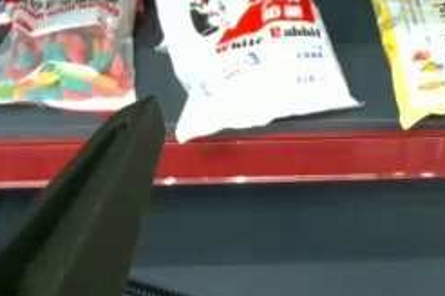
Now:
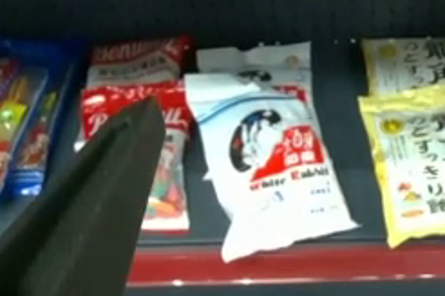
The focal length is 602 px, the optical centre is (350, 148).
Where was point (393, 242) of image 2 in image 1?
[407, 121]
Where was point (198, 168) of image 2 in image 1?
[151, 40]
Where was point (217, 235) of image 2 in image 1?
[173, 116]
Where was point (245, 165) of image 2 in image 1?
[210, 26]
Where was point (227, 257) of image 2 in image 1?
[182, 135]
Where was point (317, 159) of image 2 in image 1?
[306, 17]
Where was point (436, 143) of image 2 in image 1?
out of view
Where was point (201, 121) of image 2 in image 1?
out of view
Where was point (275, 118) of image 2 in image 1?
out of view
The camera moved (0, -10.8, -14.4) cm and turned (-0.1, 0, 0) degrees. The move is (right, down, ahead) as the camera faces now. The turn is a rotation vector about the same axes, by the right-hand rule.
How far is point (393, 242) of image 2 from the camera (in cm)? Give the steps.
Same point in image 1: (407, 121)
Lens distortion: small
With the camera's turn undone = (407, 121) rotated by (0.1, 0, 0) degrees = (407, 120)
Disparity in y = 120 − 242 = -122 px
Pixels from centre = 120 − 148 = -28 px
Depth = (focal length × move down − pixels from centre × move ahead) / disparity = (602 × (-10.8) − (-28) × (-14.4)) / (-122) = (-6501.6 − 403.2) / (-122) = -6904.8 / (-122) = 56.6 cm
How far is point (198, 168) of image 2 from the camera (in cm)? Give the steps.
Same point in image 1: (151, 40)
Lens distortion: small
With the camera's turn undone = (151, 40) rotated by (0.1, 0, 0) degrees = (151, 39)
Disparity in y = 39 − 168 = -129 px
Pixels from centre = 39 − 148 = -109 px
Depth = (focal length × move down − pixels from centre × move ahead) / disparity = (602 × (-10.8) − (-109) × (-14.4)) / (-129) = (-6501.6 − 1569.6) / (-129) = -8071.2 / (-129) = 62.6 cm
